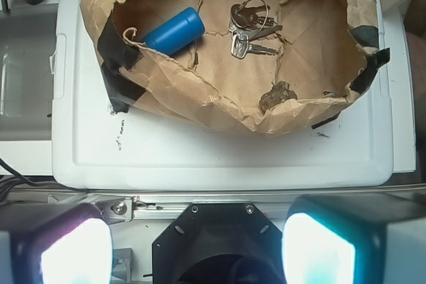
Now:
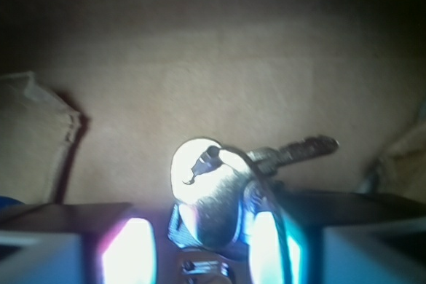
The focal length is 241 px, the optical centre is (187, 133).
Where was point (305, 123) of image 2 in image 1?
[262, 1]
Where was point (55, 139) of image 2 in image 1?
[193, 4]
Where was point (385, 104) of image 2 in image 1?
out of view
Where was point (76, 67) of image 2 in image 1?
out of view
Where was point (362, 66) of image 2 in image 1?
out of view
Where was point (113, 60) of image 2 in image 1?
out of view
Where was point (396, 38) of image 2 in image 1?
out of view
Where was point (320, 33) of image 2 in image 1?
out of view
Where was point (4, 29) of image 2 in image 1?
out of view
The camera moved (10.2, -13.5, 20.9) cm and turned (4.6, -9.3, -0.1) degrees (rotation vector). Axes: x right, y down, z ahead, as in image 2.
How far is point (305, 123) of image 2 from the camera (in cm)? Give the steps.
In image 1: (262, 1)
Lens distortion: small
Corrected for the turn = (262, 1) rotated by (-4.6, 9.3, 0.1) degrees = (304, 18)
Shift in y = 18 - 123 = -105 px
Pixels from centre = 18 - 133 = -115 px
Depth = (focal length * move down - pixels from centre * move ahead) / shift = (241 * (-13.5) - (-115) * 20.9) / (-105) = (-3253.5 - (-2403.5)) / (-105) = -850 / (-105) = 8.1 cm
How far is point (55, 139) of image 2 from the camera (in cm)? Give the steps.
In image 1: (193, 4)
Lens distortion: small
Corrected for the turn = (193, 4) rotated by (-4.6, 9.3, 0.1) degrees = (232, 26)
Shift in x = 232 - 55 = 177 px
Pixels from centre = 232 - 187 = 45 px
Depth = (focal length * move right - pixels from centre * move ahead) / shift = (241 * 10.2 - 45 * 20.9) / 177 = (2458.2 - 940.5) / 177 = 1517.7 / 177 = 8.6 cm
